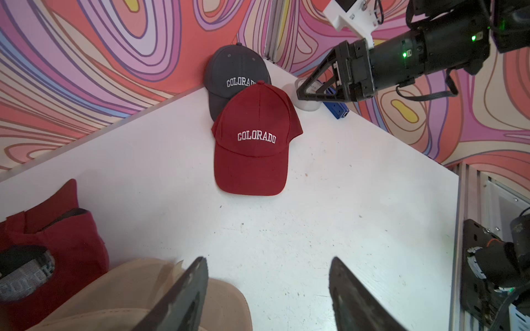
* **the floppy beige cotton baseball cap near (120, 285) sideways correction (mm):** left: 154
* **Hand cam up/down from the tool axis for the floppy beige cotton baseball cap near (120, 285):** down
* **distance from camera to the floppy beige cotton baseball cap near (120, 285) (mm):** 196
